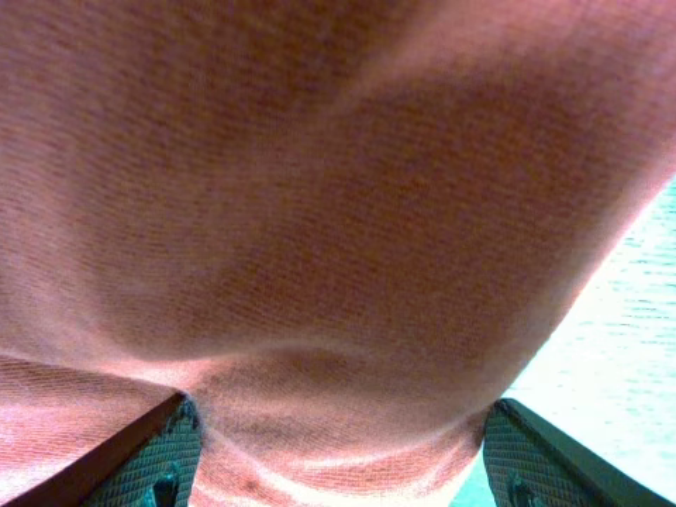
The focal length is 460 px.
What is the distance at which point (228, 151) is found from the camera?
7.2cm

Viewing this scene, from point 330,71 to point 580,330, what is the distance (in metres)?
0.08

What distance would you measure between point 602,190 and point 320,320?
55mm

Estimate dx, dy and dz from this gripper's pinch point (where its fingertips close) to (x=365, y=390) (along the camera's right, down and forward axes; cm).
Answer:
(0.5, -0.5, 0.4)

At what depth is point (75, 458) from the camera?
112 millimetres

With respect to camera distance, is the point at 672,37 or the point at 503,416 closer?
the point at 672,37

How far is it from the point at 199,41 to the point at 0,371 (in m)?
0.08

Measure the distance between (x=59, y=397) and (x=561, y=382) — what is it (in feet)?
0.39

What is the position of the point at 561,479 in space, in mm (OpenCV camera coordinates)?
(32, 33, 65)

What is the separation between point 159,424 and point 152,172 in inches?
1.66

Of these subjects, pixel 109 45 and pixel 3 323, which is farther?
pixel 3 323

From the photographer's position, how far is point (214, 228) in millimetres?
78

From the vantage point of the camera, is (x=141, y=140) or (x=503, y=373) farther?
(x=503, y=373)

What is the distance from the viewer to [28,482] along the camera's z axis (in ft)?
0.38

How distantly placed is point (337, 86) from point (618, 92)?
43mm

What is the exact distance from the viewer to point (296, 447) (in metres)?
0.11

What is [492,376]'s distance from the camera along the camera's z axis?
0.328 feet

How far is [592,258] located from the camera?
87 mm

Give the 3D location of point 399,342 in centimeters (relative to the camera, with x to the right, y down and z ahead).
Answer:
(1.2, 1.8, 9.2)

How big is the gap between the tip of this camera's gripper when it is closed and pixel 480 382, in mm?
32

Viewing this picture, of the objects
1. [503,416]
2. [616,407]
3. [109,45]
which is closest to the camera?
[109,45]

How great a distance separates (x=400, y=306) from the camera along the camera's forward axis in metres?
0.09

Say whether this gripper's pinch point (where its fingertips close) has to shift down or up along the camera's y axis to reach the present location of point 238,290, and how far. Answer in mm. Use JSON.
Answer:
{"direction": "up", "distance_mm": 28}

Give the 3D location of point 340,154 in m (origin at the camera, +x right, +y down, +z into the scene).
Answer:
(0.000, -0.016, 0.072)

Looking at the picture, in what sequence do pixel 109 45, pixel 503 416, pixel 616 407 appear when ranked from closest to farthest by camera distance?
1. pixel 109 45
2. pixel 503 416
3. pixel 616 407

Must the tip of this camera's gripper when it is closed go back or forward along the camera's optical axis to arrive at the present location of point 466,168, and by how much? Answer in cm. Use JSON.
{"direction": "back", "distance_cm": 2.1}

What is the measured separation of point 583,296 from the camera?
95 millimetres
